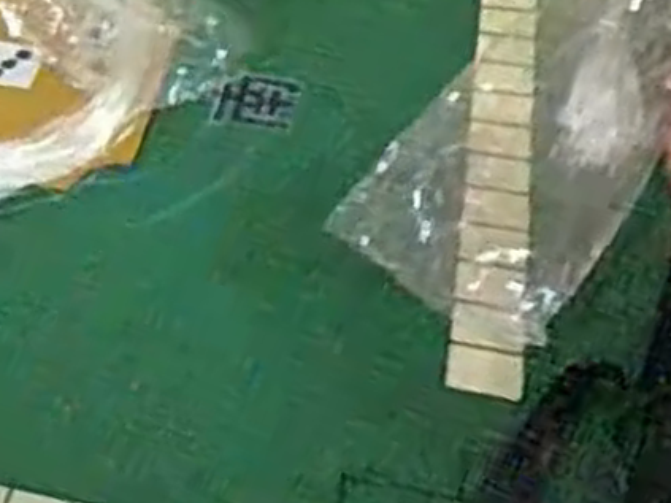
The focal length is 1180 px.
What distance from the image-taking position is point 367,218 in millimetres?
673

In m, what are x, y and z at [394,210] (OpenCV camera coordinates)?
(0.032, -0.024, 0.682)

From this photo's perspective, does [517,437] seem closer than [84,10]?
Yes

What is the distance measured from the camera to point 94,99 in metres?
0.723

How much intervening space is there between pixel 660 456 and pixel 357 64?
318mm

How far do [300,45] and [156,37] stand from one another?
99 millimetres

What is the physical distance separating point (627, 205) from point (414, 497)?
0.783 ft

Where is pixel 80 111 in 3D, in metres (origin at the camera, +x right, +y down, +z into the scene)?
(-0.159, -0.087, 0.718)

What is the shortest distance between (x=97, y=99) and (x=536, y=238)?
277 mm

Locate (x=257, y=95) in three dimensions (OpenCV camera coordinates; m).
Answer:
(-0.051, -0.102, 0.767)

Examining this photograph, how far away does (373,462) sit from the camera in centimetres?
59.6

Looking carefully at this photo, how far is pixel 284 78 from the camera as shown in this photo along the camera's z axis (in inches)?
30.50

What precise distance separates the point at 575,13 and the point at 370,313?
301mm

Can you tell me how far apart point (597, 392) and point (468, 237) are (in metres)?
0.113

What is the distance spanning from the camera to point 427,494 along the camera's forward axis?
59.4 centimetres

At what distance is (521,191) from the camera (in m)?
0.728

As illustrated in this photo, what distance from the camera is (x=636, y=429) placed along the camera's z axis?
2.051 feet

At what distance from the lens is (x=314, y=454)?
0.587 metres

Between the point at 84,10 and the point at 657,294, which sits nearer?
the point at 657,294

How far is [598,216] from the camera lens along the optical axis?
71.7cm
